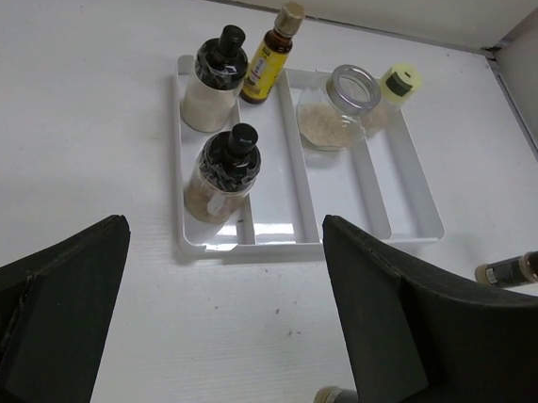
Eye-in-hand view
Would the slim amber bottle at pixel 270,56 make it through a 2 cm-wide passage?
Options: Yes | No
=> No
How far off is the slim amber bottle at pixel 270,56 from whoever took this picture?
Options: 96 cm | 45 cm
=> 45 cm
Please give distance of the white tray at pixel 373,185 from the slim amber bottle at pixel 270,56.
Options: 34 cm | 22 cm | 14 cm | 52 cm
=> 22 cm
